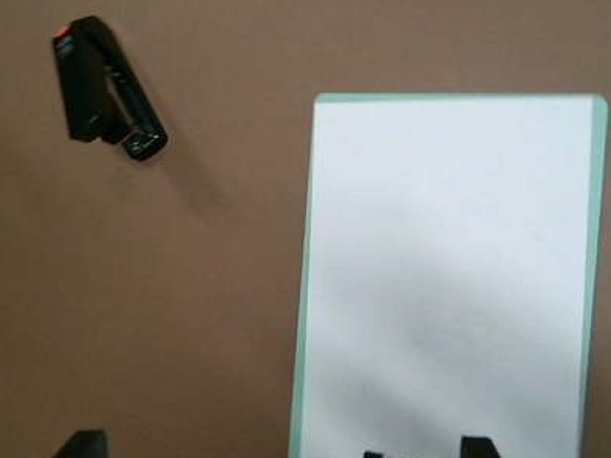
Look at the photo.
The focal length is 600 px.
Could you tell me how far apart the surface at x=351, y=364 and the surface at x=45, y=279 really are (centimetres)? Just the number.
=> 31.2
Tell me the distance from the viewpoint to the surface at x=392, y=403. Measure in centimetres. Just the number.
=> 46.5
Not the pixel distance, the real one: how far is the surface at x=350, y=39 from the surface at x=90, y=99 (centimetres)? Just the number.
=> 21.1
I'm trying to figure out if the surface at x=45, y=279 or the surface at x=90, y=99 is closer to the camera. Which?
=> surface at x=90, y=99
